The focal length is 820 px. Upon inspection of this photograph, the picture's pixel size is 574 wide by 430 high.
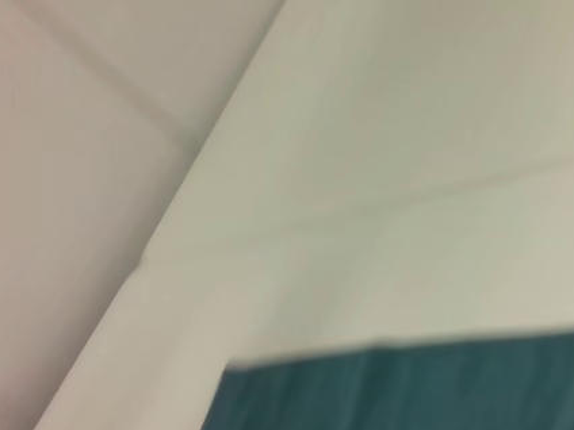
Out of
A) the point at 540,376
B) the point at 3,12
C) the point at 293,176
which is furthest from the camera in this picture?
the point at 3,12

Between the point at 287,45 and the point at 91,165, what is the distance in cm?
30.2

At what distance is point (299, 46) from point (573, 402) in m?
0.75

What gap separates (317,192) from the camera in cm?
77.8

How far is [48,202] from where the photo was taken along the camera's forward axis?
1.05 m

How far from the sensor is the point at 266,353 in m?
0.67

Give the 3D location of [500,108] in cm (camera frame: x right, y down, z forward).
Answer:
(16.5, -8.2, 62.6)

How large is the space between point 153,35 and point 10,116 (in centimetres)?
22.6

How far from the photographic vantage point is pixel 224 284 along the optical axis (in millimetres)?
811

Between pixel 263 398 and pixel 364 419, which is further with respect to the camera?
pixel 263 398

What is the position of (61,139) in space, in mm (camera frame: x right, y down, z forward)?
(-283, -95, 1065)

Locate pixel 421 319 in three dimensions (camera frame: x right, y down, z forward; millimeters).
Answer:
(90, 70, 543)

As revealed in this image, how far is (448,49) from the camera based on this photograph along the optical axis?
0.75 metres

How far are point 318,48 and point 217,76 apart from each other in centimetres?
22.6

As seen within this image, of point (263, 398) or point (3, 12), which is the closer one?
point (263, 398)

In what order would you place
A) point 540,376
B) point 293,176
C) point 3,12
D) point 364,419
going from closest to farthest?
1. point 540,376
2. point 364,419
3. point 293,176
4. point 3,12

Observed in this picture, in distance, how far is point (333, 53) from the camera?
962 millimetres

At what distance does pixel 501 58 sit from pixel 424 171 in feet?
0.38

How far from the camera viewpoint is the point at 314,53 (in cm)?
101.0

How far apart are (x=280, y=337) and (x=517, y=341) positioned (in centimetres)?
25.6

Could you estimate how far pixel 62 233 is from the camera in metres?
1.05

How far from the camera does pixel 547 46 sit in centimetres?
62.8

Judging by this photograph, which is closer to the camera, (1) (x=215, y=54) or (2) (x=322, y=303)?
(2) (x=322, y=303)
